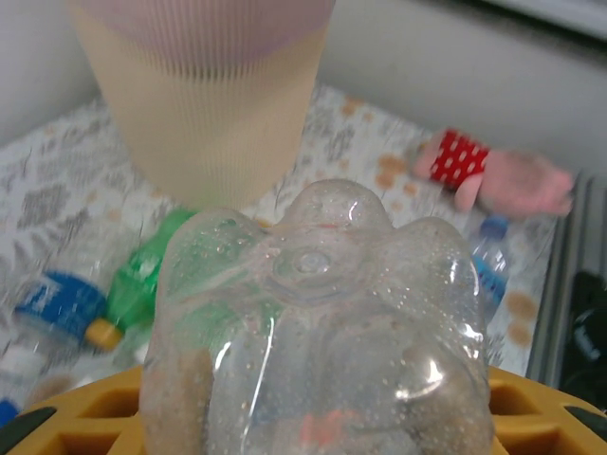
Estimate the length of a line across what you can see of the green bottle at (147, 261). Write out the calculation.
Actual size ≈ 12.4 cm
Edge pixels: (120, 330), (165, 218)
Size in pixels = √((165 - 120)² + (330 - 218)²) = 121 px
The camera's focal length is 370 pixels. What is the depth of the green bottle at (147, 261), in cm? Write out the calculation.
Depth = focal length · actual size / size in pixels = 370 · 12.4 / 121 = 37.9 cm
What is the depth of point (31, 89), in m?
0.553
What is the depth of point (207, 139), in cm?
37.2
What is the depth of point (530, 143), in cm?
69.6
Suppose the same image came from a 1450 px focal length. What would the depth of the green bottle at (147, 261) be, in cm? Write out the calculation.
Depth = focal length · actual size / size in pixels = 1450 · 12.4 / 121 = 148.6 cm
